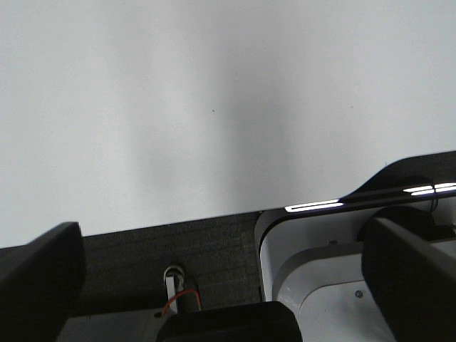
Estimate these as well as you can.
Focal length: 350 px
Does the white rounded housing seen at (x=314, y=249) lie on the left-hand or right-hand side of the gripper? Right, I think.
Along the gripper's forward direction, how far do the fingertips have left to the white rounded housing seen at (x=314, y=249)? Around 267mm to go.
